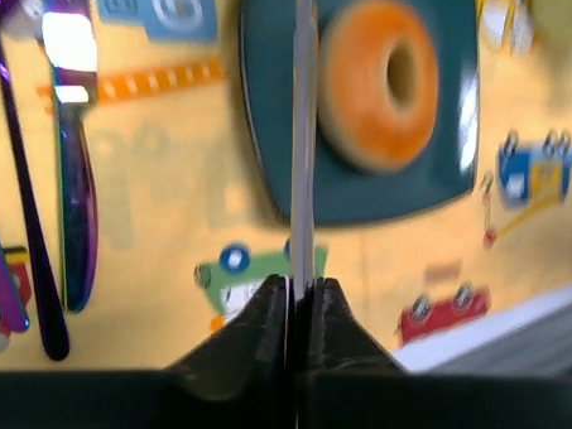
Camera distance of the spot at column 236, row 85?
0.281 meters, roughly.
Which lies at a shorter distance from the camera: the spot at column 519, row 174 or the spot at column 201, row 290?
Going with the spot at column 201, row 290.
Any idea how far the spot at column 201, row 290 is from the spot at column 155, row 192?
Somewhere around 0.061 meters.
